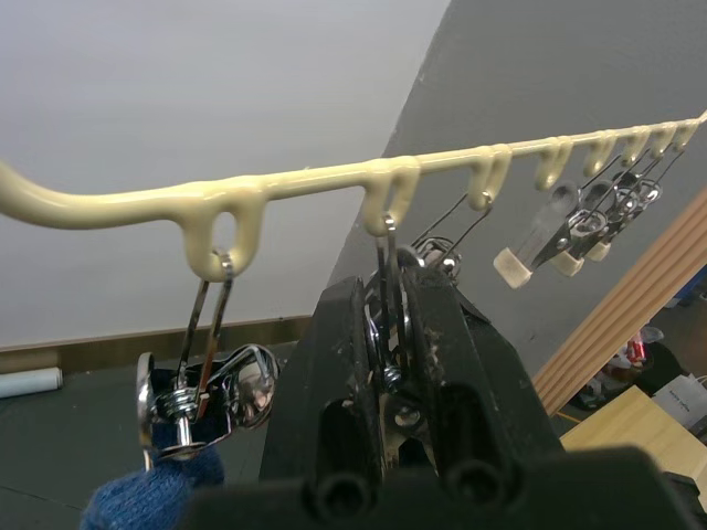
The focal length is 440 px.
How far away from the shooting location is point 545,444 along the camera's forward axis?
0.062m

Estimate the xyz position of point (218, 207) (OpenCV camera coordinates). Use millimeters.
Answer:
(-26, -12, 81)

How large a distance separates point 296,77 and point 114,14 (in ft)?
0.916

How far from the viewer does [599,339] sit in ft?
1.516

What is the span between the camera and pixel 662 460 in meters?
0.487

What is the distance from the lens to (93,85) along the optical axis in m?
0.591

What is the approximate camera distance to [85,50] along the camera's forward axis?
0.561 metres

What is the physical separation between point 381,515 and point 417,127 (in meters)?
0.886

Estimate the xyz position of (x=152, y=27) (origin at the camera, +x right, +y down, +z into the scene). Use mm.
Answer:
(-278, -335, 579)

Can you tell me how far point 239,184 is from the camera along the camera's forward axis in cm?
8.5

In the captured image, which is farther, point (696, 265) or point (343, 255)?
point (343, 255)

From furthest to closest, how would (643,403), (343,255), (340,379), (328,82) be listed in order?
1. (343,255)
2. (328,82)
3. (643,403)
4. (340,379)

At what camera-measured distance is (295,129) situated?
2.606 ft

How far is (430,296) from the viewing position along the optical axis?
0.084 m

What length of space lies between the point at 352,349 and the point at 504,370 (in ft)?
0.082

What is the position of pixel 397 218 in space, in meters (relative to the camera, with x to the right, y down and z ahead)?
(0.010, -0.013, 0.105)

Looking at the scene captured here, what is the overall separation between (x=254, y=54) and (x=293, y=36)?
69 mm

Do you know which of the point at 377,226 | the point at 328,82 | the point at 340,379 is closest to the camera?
the point at 340,379

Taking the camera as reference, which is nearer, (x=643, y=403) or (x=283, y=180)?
(x=283, y=180)

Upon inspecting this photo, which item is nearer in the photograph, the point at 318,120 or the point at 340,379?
the point at 340,379

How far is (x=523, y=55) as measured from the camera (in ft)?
2.255

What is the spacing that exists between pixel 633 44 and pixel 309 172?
0.655m

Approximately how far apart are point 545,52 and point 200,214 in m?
0.739
